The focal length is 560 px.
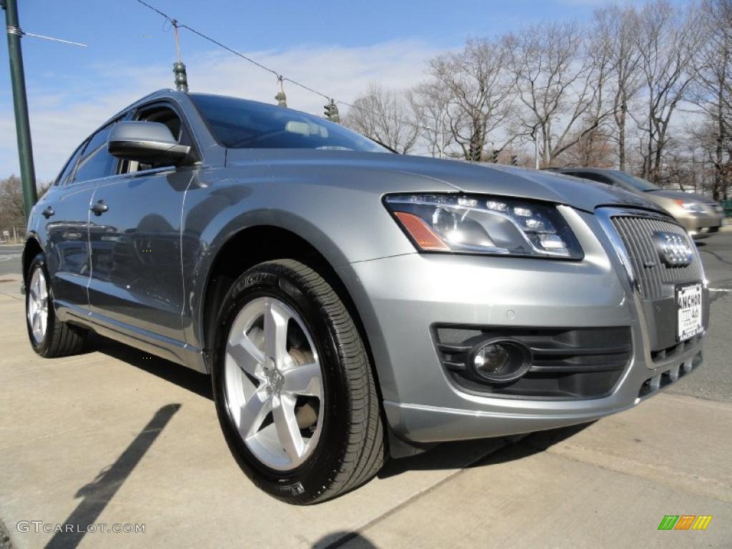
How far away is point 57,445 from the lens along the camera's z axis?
8.29ft

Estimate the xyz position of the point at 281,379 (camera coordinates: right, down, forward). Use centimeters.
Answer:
(-30, 38, 200)

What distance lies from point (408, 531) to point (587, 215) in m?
1.17

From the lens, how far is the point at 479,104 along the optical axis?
39844mm

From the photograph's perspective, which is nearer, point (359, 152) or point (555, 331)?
point (555, 331)

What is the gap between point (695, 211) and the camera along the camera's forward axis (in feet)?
34.3

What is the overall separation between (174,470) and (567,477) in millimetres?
1540

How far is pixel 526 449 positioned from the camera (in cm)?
239

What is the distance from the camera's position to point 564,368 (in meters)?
1.67

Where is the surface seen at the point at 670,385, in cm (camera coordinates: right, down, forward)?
(111, 40, 203)

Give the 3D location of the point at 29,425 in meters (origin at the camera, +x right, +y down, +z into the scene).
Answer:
(-1.69, 0.76, 2.80)

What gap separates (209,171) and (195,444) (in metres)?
1.21

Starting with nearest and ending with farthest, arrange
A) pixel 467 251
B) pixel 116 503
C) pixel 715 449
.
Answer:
1. pixel 467 251
2. pixel 116 503
3. pixel 715 449

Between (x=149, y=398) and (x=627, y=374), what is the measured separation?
8.28 feet

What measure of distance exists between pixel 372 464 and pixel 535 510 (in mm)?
591

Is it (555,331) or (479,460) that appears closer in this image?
(555,331)

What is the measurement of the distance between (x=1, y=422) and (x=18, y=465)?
67cm

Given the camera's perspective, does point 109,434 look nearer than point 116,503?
No

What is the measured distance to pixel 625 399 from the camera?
1774mm

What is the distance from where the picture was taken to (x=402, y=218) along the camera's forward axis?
171 centimetres

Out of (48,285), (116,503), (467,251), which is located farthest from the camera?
(48,285)

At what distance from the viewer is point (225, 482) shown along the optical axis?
2.14 meters

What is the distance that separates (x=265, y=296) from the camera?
2.03 metres
